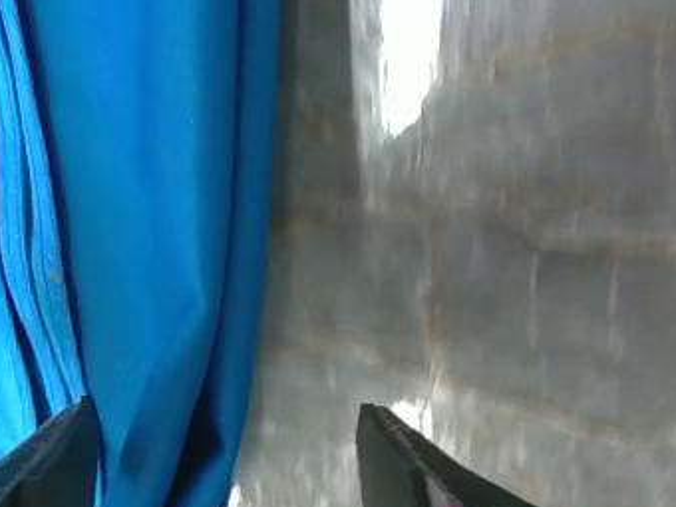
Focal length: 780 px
The surface at 94,70 lies at roughly 15.7 centimetres from the camera.
The 3D distance between the surface at 259,380 and the surface at 70,138 comes to 7.1 centimetres.
The surface at 259,380 has a depth from the camera of 18.6 centimetres.
The surface at 152,56 is at a depth of 14.8 centimetres.
The surface at 187,100 sits 14.5 centimetres from the camera.
The nearer to the camera, of the surface at 297,438 and the surface at 490,378, is the surface at 490,378.
Relative to the camera, the surface at 70,138 sits at a depth of 16.8 centimetres.
